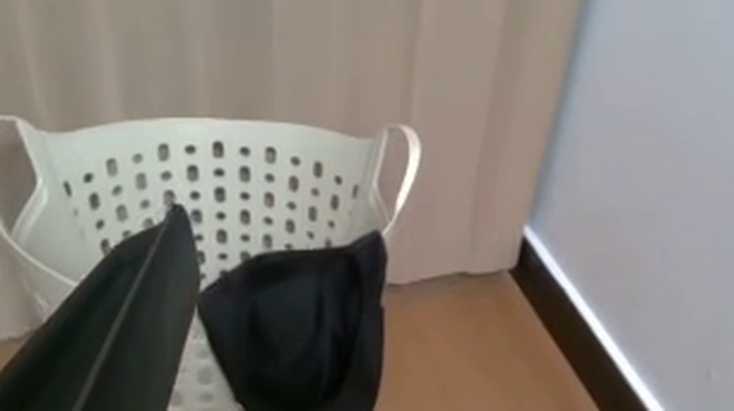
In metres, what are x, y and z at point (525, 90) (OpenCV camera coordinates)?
(0.225, -0.161, 1.102)

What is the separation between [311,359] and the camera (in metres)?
0.747

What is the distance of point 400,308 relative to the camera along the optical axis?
1.232m

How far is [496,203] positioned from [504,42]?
261mm

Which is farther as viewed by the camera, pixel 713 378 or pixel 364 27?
pixel 364 27

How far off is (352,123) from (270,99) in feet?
0.377

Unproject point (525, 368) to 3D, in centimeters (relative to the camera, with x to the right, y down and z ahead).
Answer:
(23.9, 24.6, 114.4)

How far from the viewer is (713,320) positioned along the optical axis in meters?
0.850

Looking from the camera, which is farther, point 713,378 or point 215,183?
point 215,183

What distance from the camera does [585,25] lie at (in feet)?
3.479

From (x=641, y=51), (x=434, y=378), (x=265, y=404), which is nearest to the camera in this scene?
(x=265, y=404)

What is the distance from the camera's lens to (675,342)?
0.921 meters

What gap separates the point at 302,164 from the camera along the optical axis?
1043mm

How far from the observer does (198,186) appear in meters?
1.069

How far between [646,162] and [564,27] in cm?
22.5

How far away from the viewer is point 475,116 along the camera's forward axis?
110.3 centimetres

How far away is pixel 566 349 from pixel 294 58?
582mm

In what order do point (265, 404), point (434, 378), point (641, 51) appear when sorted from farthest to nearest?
point (434, 378) → point (641, 51) → point (265, 404)

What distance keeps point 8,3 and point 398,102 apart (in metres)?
0.467

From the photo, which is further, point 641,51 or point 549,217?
point 549,217

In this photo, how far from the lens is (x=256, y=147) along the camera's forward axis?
1.048 meters

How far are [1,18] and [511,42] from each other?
0.613 m

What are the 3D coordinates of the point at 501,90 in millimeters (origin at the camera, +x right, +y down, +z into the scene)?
(190, -159, 1098)
